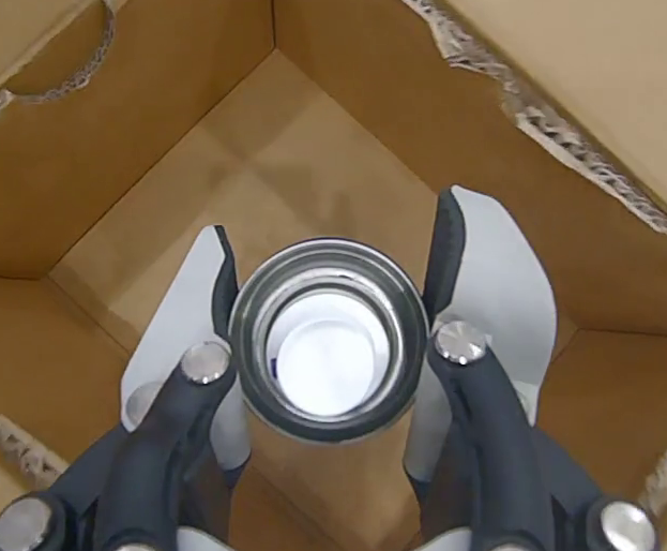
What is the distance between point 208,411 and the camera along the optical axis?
0.284ft

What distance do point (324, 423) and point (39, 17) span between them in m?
0.181

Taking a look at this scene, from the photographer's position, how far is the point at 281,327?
9.7cm

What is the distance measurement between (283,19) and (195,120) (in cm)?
8.6

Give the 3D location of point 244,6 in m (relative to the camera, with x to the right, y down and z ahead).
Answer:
(-0.050, -0.144, 0.268)

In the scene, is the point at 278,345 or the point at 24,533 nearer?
the point at 24,533

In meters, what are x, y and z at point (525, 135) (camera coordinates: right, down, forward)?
(0.082, -0.058, 0.215)

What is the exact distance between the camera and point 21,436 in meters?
0.192

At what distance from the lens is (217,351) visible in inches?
3.63

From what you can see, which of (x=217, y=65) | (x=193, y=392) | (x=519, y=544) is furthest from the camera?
(x=217, y=65)

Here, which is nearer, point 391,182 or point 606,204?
point 606,204

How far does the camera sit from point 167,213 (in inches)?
13.20

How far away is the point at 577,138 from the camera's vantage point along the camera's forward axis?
199 millimetres

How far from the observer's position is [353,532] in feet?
1.116

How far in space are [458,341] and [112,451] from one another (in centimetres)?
5.8

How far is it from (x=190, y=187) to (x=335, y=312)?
10.45 inches

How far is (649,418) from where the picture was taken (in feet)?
0.788

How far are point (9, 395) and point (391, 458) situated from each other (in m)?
0.220

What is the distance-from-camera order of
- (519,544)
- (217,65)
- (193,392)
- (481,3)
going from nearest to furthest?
(519,544) → (193,392) → (481,3) → (217,65)

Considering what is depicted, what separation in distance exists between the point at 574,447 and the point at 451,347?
224 millimetres

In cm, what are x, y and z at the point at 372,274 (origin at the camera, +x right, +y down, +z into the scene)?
(0.7, 0.1, 10.2)

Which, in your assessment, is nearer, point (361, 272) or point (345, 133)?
point (361, 272)

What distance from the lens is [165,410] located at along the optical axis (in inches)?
3.40
